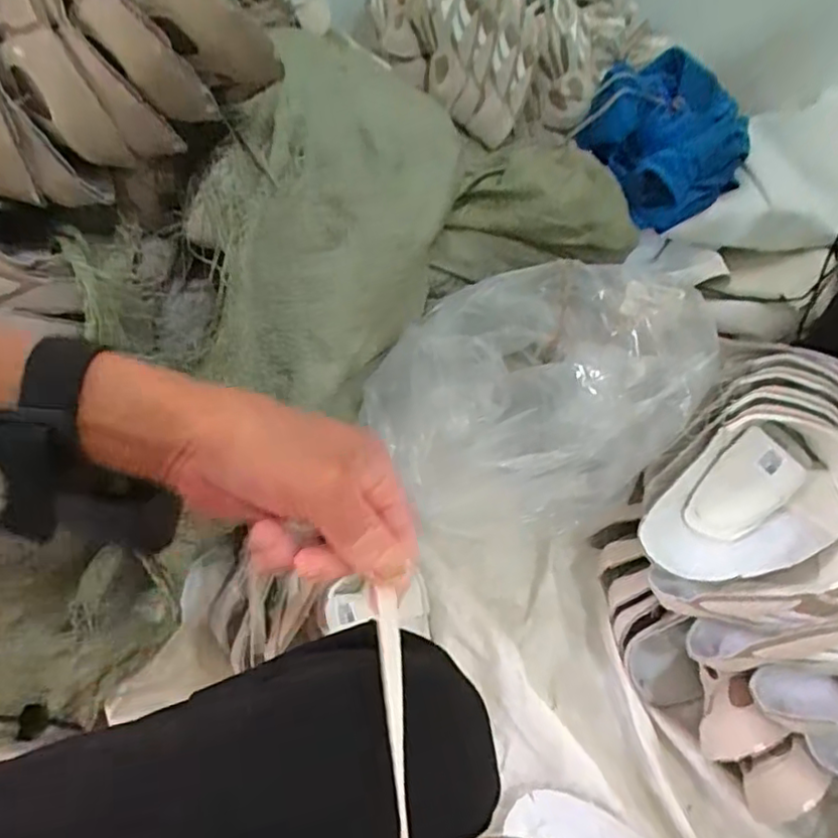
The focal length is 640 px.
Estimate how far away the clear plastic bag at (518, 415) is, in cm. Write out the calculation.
Endpoints: (365, 386), (712, 384)
True size ≈ 42.2 cm
Apparent size = √((712 − 365)² + (386 − 384)²) = 347 px
Depth = focal length × true size ÷ apparent size = 640 × 42.2 ÷ 347 = 77.8 cm
